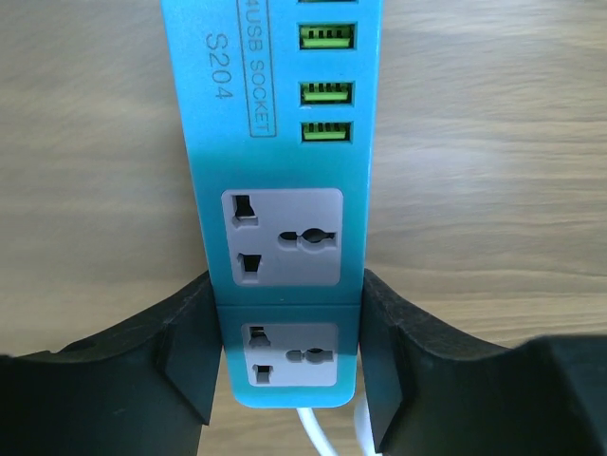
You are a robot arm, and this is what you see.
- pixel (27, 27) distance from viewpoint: 4.1 in.
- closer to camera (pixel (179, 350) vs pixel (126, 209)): Pixel (179, 350).
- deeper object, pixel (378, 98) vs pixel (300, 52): Pixel (378, 98).
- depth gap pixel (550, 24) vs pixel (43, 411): 2.7 in.
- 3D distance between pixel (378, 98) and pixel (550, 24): 2.3 in.
